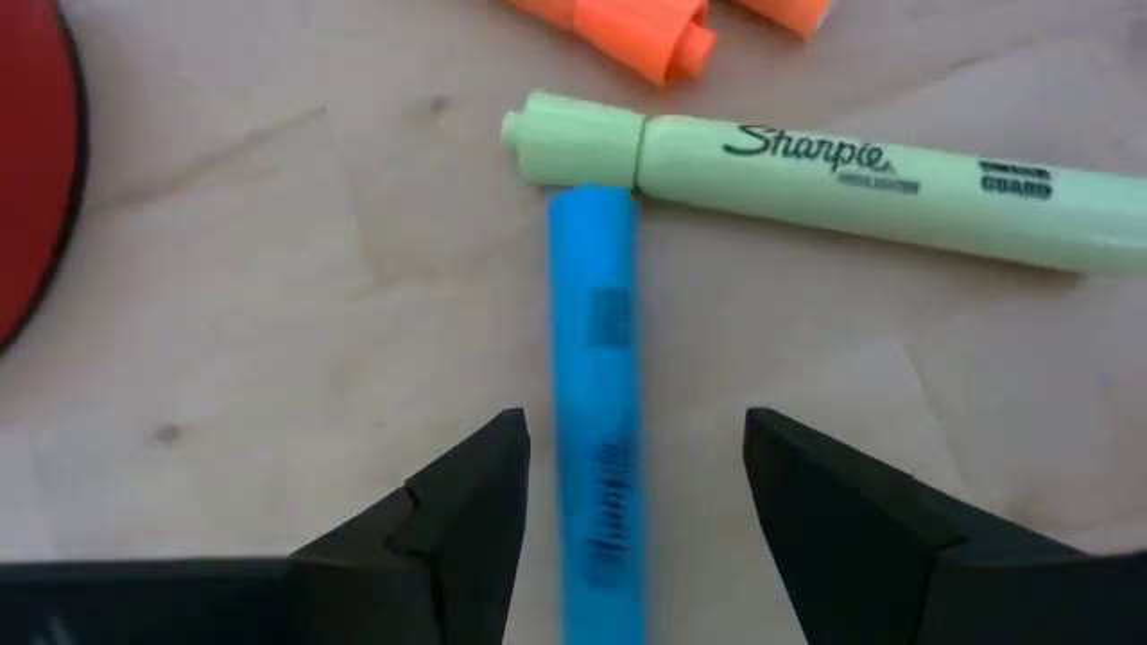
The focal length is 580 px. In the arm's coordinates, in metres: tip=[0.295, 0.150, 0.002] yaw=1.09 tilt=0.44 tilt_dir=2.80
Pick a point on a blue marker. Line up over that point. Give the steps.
Blue marker: at (592, 359)
Going straight down, the gripper lands at: (632, 430)
Offset right in the picture ~ -0.007 m
Offset up in the picture ~ 0.013 m
Picture right, in the arm's axes = (cos(yaw), sin(yaw)) = (cos(1.09), sin(1.09)) = (0.462, 0.887)
Picture up, in the arm's axes = (-sin(yaw), cos(yaw)) = (-0.887, 0.462)
Move = offset right * picture right + offset up * picture up = -0.007 * (0.462, 0.887) + 0.013 * (-0.887, 0.462) = (-0.015, 0.000) m
New position = tip + move = (0.295, 0.150) + (-0.015, 0.000) = (0.280, 0.150) m
Length of the move = sqrt((-0.015)**2 + 0.000**2) = 0.015 m
Already lined up (within 0.02 m)? 0.015 < 0.02, so yes
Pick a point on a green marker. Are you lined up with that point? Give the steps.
Green marker: at (825, 176)
Going straight down, the gripper lands at: (632, 430)
Offset right in the picture ~ 0.037 m
Offset up in the picture ~ 0.048 m
Picture right, in the arm's axes = (cos(yaw), sin(yaw)) = (cos(1.09), sin(1.09)) = (0.462, 0.887)
Picture up, in the arm's axes = (-sin(yaw), cos(yaw)) = (-0.887, 0.462)
Move = offset right * picture right + offset up * picture up = 0.037 * (0.462, 0.887) + 0.048 * (-0.887, 0.462) = (-0.025, 0.055) m
New position = tip + move = (0.295, 0.150) + (-0.025, 0.055) = (0.270, 0.205) m
Length of the move = sqrt((-0.025)**2 + 0.055**2) = 0.060 m
Lined up (within 0.02 m)? 0.060 >= 0.02, so no
